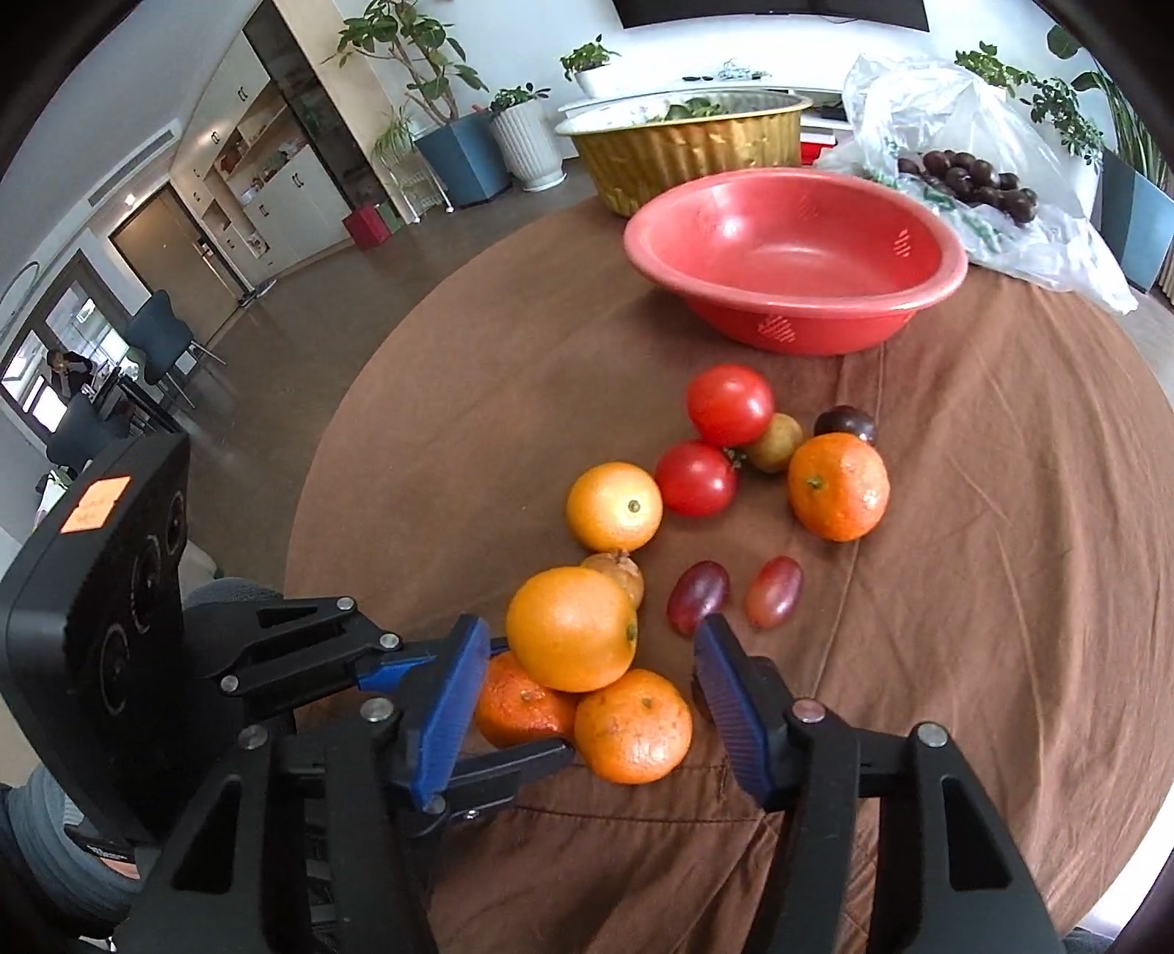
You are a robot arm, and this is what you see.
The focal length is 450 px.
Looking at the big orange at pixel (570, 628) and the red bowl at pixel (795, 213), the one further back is the red bowl.
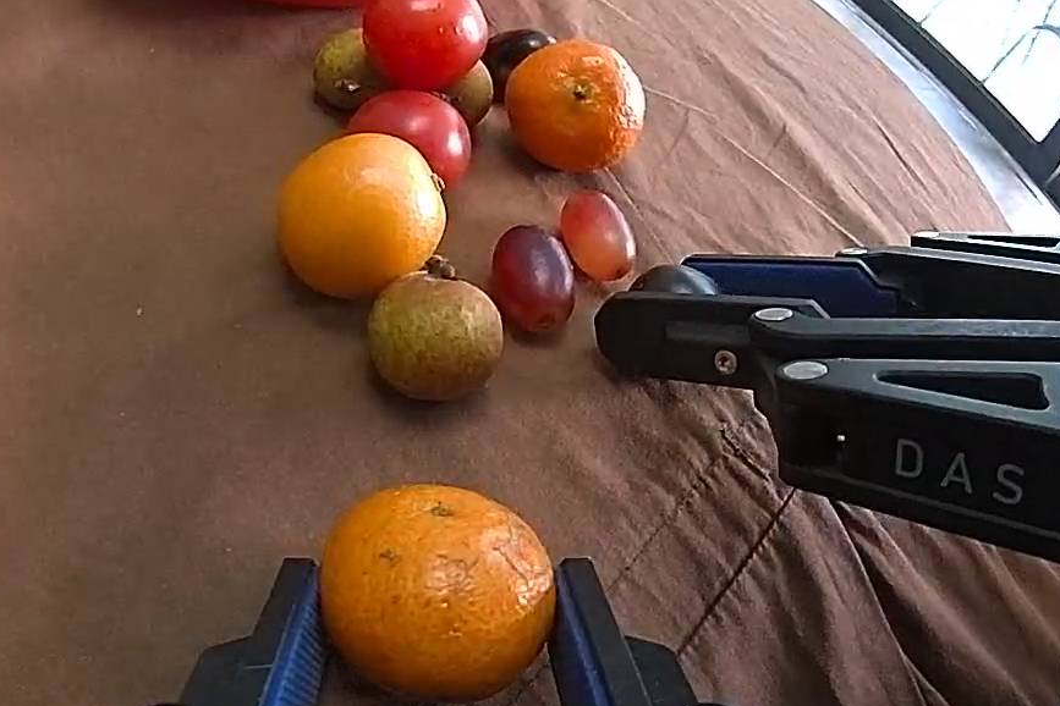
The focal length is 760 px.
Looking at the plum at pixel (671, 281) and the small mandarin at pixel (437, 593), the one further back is the plum.
